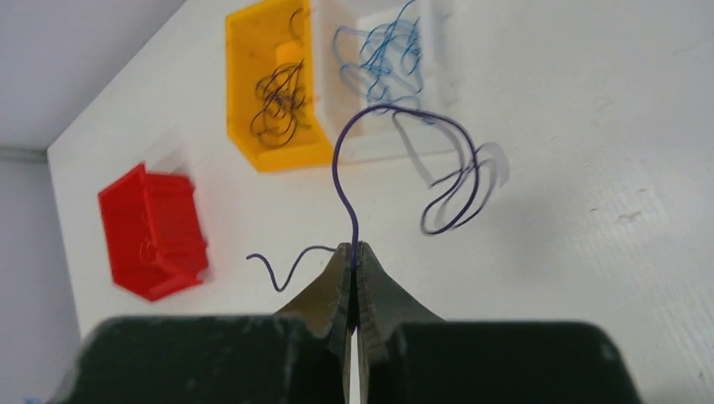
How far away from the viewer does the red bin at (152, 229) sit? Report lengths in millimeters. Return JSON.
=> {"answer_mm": 475}
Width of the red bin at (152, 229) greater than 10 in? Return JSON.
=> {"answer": false}
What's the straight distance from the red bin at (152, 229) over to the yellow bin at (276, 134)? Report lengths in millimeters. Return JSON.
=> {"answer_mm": 209}
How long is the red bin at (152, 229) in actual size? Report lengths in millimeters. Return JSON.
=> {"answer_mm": 194}
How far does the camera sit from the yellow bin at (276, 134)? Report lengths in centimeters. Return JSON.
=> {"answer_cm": 45.2}
